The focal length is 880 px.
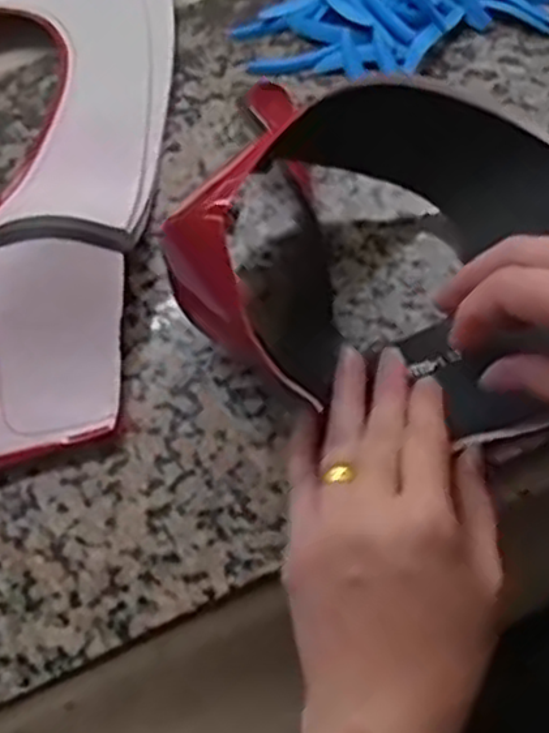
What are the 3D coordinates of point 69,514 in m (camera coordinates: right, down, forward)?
(-0.092, 0.066, 0.422)

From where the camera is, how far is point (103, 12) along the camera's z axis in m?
0.529

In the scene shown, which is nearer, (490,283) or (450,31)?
(490,283)

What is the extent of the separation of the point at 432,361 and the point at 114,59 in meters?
0.268

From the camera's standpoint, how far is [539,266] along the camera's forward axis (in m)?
0.326

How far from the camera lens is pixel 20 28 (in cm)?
55.0

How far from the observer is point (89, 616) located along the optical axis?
40.4 centimetres

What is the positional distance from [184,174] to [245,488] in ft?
0.592

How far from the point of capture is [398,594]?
13.12 inches

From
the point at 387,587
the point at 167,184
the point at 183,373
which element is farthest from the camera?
the point at 167,184

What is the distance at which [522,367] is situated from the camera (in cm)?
35.4

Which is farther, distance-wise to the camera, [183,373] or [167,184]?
[167,184]

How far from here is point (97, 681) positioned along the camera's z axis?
0.408 meters

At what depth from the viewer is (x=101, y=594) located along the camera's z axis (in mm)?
407

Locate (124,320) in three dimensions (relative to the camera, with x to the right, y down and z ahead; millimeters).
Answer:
(-75, -24, 454)

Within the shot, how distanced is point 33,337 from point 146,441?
74 mm

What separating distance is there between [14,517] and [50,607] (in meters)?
0.045

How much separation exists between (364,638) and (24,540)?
0.171 m

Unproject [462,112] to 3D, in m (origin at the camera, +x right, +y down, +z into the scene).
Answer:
(0.094, -0.127, 0.424)

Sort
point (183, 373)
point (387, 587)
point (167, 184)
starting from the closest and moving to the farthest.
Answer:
point (387, 587)
point (183, 373)
point (167, 184)

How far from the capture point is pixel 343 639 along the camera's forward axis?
0.338 meters

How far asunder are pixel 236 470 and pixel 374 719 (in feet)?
0.418
